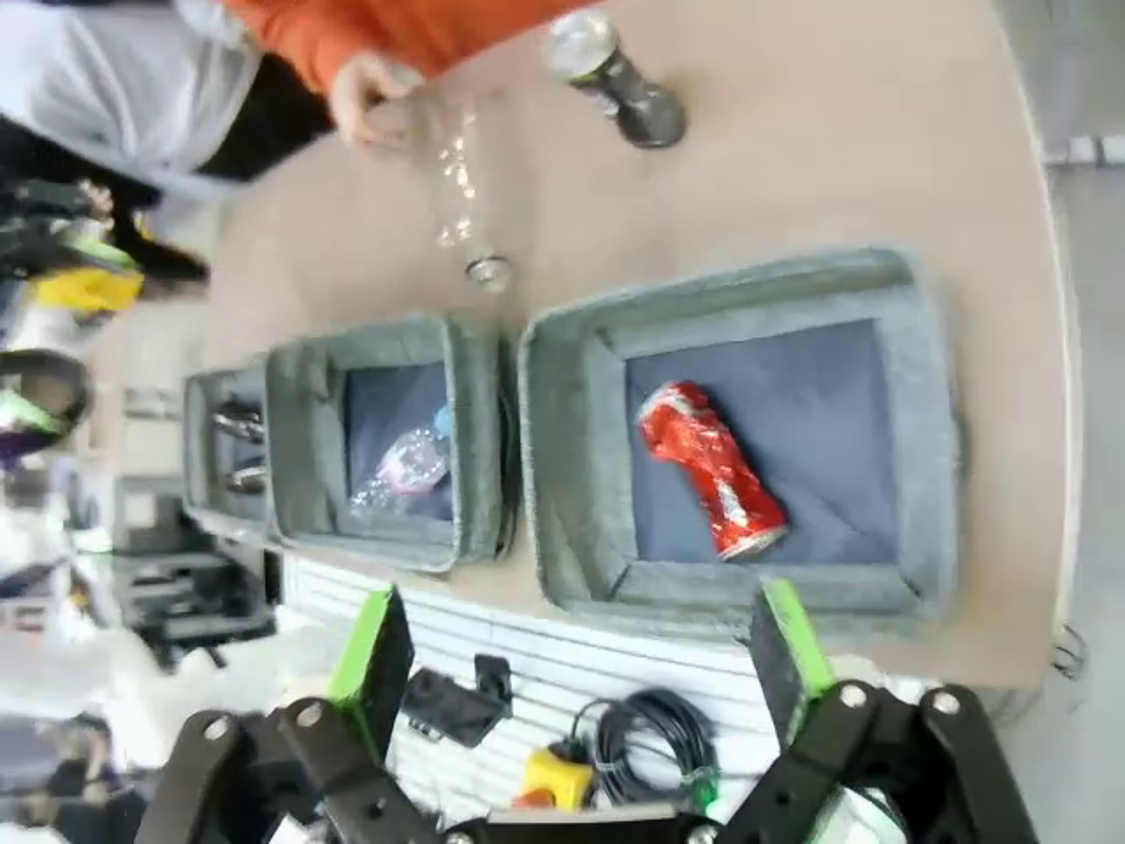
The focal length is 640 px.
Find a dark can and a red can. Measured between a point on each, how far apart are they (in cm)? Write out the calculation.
Dark can: at (616, 72), depth ≈ 39.4 cm
Red can: at (712, 470), depth ≈ 42.0 cm
Gap in the image plane ≈ 28.2 cm
Depth gap = 42.0 − 39.4 = 2.6 cm
Straight-line distance = √(gap in the image plane² + depth gap²) = √(28.2² + 2.6²) = 28.3 cm
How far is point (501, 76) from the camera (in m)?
0.596
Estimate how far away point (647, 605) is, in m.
0.444
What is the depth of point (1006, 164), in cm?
33.4
